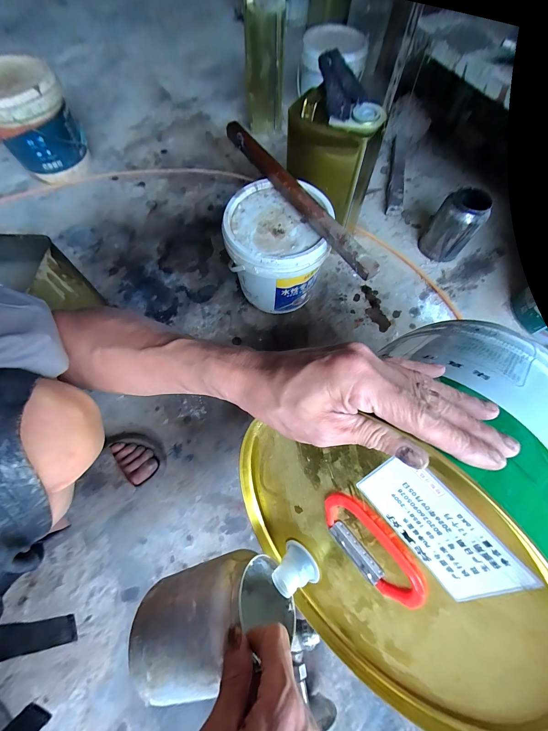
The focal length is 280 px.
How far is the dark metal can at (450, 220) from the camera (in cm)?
64.8
